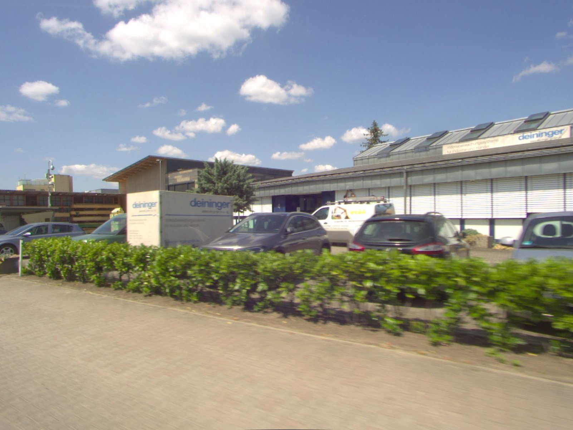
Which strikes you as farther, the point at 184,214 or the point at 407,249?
the point at 184,214

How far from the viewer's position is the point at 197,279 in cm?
620

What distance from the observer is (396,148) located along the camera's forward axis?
26240 millimetres

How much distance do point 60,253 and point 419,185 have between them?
1376 centimetres

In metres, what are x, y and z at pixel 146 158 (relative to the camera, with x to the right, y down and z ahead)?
(-17.67, -6.89, 44.60)

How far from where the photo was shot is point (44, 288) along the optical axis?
775 cm

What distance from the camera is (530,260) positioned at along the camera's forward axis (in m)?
4.49

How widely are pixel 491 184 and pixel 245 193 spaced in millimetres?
12069

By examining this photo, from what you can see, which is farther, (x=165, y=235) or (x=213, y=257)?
(x=165, y=235)

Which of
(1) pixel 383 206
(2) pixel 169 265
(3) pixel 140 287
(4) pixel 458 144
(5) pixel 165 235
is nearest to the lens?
(2) pixel 169 265

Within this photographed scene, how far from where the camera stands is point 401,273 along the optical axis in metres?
4.20

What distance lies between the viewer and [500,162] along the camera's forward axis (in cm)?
1311

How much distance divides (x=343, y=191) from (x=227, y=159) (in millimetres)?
6771

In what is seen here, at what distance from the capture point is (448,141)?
2316 cm

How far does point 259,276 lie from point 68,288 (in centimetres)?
498

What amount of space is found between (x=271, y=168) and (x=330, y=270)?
54.7 metres

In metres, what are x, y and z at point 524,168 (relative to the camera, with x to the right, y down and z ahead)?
(8.46, -1.60, 12.53)

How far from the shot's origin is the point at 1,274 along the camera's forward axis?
9861 mm

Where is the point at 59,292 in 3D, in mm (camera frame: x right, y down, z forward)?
(-4722, 1551, 7275)

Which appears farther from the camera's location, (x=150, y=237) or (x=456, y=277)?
(x=150, y=237)

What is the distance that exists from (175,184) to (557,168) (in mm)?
39659

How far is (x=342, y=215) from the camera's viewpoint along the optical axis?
50.6 ft

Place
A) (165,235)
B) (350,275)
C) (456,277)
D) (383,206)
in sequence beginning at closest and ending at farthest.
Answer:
(456,277)
(350,275)
(165,235)
(383,206)
